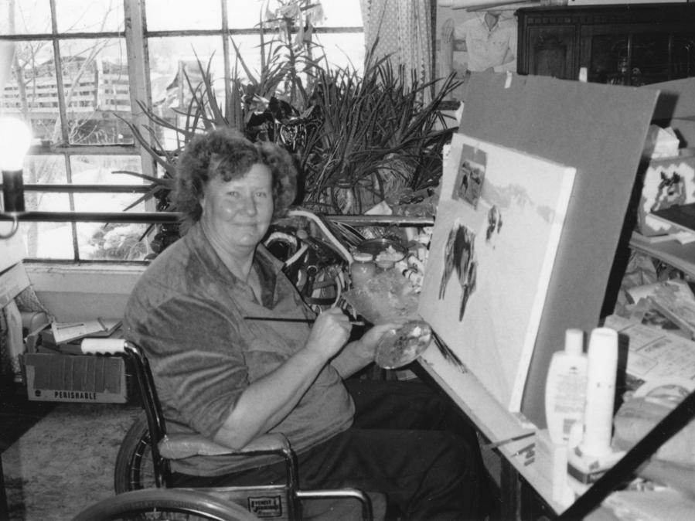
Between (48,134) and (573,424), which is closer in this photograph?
(573,424)

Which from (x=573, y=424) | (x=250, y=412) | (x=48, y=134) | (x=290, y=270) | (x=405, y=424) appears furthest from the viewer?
(x=48, y=134)

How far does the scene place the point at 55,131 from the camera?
369 centimetres

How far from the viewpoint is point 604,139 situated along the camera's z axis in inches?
42.8

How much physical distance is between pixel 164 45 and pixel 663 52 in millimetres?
2208

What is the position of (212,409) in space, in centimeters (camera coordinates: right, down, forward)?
(-25, 27, 137)

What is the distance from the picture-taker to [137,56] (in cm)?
353

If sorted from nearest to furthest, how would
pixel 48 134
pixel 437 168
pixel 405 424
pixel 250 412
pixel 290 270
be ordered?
pixel 250 412 → pixel 405 424 → pixel 290 270 → pixel 437 168 → pixel 48 134

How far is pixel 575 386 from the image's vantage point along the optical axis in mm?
1085

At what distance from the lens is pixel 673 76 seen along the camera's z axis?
2.99 meters

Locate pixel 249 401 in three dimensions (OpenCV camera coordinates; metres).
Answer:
(-0.18, 0.26, 1.38)

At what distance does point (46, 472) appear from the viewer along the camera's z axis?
2.58 metres

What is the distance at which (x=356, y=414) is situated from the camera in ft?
5.80

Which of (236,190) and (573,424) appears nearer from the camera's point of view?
(573,424)

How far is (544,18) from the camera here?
296 centimetres

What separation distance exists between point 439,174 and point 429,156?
8 centimetres

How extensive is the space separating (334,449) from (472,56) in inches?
89.3

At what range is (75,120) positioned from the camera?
368cm

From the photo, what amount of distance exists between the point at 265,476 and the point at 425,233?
2.92ft

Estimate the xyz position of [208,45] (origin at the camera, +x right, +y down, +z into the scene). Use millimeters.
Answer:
(-657, -1013, 3549)

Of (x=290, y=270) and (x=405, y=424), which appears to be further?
(x=290, y=270)

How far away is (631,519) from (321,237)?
52.6 inches

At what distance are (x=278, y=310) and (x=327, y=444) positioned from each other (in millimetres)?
303
